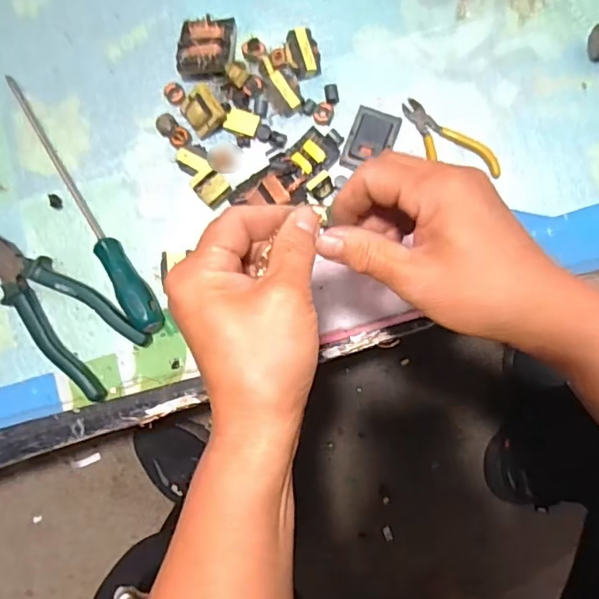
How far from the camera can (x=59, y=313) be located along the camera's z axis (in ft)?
1.655

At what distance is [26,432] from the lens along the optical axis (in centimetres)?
51.0

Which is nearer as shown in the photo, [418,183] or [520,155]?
[418,183]

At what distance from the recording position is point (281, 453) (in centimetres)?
24.1

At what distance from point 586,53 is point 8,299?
56.9 centimetres

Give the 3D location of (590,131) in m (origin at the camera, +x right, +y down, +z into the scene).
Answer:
(0.259, -0.150, 0.468)

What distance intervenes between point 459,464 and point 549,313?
0.559m

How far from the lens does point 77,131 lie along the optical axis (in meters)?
0.513

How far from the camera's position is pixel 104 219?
1.660 feet

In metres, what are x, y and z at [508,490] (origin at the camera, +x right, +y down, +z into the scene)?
(0.276, 0.252, 0.695)

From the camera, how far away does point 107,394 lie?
50.1 centimetres

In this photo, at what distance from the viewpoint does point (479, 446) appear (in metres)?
0.738

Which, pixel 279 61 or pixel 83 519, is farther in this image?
pixel 83 519

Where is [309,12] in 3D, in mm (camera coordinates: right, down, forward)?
(9, -275, 503)

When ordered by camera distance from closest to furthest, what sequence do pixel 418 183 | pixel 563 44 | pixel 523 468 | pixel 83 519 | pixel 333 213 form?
1. pixel 418 183
2. pixel 333 213
3. pixel 563 44
4. pixel 523 468
5. pixel 83 519

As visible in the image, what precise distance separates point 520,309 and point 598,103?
1.090 ft

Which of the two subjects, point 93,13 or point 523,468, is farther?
point 523,468

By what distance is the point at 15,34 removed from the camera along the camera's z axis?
1.717 feet

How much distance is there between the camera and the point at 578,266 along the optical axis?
1.540ft

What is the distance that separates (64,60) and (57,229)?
0.551 ft

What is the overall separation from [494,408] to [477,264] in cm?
55.0

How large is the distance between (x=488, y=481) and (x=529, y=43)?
550 mm

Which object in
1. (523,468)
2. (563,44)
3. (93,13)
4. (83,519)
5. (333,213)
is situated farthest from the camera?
(83,519)
